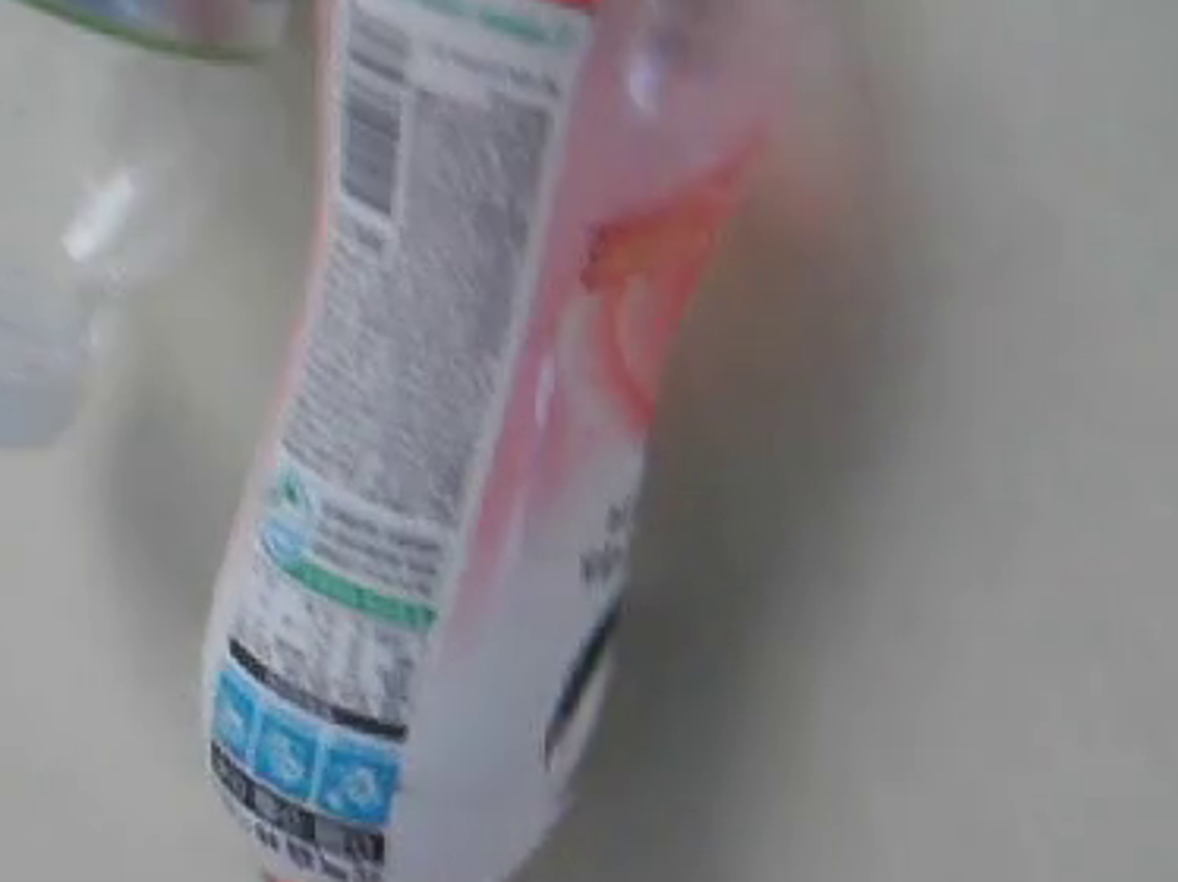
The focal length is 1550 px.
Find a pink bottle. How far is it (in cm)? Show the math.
Pixel: (436, 511)
Edges: (269, 440), (638, 503)
Size in pixels = sqrt((638 - 269)^2 + (503 - 440)^2) = 374 px
True size: about 5.7 cm
Depth = focal length * true size / size in pixels = 1550 * 5.7 / 374 = 23.6 cm
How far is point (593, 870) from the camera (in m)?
0.297
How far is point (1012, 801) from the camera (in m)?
0.251
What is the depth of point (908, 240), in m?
0.238
